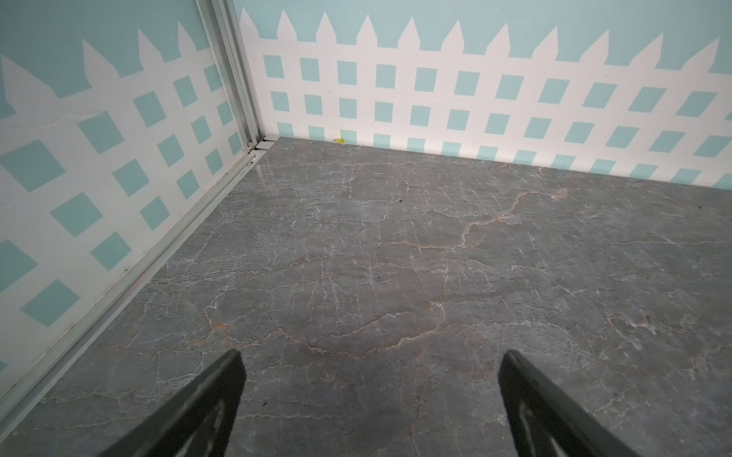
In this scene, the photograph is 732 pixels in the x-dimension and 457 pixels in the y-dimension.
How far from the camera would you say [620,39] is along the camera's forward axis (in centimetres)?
31.8

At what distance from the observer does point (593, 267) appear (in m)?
0.26

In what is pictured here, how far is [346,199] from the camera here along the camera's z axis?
0.32 metres

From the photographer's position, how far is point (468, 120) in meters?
0.41

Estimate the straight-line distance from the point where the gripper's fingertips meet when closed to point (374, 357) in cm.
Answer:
10.9

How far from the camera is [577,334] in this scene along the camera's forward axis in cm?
20.9

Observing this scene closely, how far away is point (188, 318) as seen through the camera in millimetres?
211

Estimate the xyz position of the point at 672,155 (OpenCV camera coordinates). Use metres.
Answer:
(0.458, -0.092, 0.387)

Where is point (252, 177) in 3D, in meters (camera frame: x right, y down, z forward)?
(-0.162, -0.056, 0.352)

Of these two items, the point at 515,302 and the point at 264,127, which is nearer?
the point at 515,302

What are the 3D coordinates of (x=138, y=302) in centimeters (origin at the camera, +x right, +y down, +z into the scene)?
(-20.0, 6.5, 21.9)

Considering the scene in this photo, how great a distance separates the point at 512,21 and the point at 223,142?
451 millimetres

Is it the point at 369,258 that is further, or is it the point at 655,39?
the point at 655,39

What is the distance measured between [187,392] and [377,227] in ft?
0.74

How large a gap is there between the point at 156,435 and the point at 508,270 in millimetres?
267

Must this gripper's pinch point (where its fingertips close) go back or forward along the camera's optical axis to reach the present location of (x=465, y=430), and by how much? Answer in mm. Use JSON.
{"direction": "forward", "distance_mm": 70}

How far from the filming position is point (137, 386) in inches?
6.94

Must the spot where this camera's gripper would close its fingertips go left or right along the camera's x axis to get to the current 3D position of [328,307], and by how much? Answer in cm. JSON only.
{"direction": "left", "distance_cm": 3.6}

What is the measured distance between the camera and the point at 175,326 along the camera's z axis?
0.20 metres

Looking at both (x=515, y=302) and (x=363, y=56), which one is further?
(x=363, y=56)

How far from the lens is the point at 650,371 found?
19.0 centimetres

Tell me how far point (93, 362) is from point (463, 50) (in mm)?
487

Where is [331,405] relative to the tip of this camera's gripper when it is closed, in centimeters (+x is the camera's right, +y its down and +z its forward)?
(-2.6, 6.5, 7.7)

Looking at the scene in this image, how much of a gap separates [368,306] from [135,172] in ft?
0.99

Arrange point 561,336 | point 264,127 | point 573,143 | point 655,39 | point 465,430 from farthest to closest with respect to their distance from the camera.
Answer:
1. point 264,127
2. point 573,143
3. point 655,39
4. point 561,336
5. point 465,430

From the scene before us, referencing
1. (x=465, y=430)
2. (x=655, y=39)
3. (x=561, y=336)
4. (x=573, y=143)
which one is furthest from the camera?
(x=573, y=143)

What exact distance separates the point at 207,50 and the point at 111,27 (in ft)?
0.43
